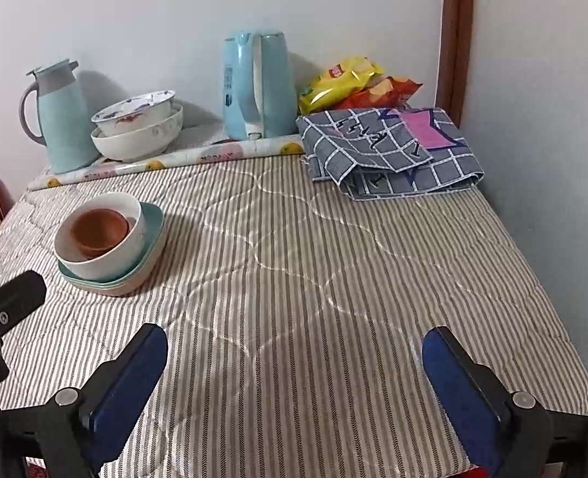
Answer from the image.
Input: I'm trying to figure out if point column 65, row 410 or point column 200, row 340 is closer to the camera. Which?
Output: point column 65, row 410
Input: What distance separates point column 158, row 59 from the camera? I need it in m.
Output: 0.600
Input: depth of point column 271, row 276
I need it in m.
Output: 0.370
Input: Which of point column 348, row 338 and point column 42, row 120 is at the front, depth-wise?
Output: point column 348, row 338
